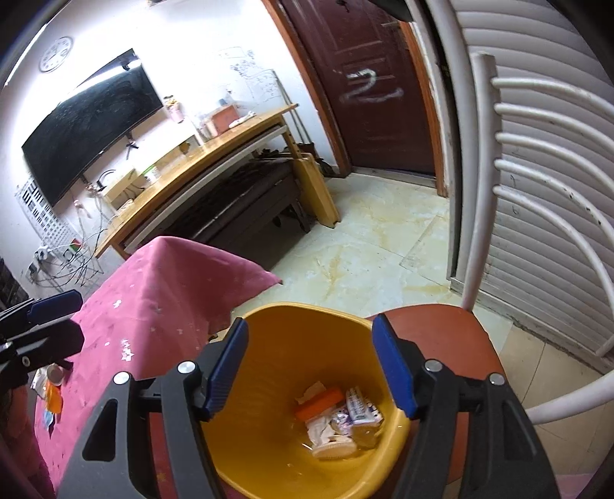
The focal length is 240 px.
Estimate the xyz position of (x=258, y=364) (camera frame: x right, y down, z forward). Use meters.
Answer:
(-0.076, 0.156, 0.323)

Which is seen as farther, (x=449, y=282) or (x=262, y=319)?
(x=449, y=282)

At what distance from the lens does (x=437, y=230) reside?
111.4cm

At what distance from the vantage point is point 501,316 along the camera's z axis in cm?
66.2

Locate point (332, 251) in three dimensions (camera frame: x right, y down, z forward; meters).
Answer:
(0.129, -0.051, 1.299)

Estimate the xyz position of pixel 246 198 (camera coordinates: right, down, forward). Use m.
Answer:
(-0.307, -0.307, 1.108)

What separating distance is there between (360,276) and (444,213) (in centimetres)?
63.0

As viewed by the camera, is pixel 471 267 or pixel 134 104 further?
pixel 134 104

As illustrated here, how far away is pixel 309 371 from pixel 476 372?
0.294 m

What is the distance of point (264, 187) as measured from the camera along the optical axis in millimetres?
1159

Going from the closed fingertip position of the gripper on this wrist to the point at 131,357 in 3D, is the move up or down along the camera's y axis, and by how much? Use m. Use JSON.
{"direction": "down", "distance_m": 0.051}

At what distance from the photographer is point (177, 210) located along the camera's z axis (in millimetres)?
1125

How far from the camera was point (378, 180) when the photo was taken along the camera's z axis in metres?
1.615

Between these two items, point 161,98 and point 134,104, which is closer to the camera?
point 134,104

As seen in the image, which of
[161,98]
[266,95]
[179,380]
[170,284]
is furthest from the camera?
[266,95]

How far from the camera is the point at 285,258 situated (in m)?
1.385

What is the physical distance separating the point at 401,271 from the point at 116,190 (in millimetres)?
1723

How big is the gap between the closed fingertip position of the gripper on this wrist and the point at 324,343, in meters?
0.196

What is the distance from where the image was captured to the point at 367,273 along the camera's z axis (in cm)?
111.5

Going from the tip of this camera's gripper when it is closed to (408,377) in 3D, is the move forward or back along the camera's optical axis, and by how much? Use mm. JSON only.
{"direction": "back", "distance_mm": 61}

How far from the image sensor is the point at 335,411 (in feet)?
1.127

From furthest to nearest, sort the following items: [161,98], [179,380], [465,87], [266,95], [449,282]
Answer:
[266,95] > [161,98] > [449,282] > [465,87] > [179,380]

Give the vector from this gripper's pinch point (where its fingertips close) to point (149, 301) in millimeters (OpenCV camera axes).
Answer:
(-174, 8, 80)

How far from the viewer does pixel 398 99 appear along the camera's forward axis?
1098 mm

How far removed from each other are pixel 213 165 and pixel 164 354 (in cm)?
97.1

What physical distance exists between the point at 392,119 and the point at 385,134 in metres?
0.142

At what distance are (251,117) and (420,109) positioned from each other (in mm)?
1056
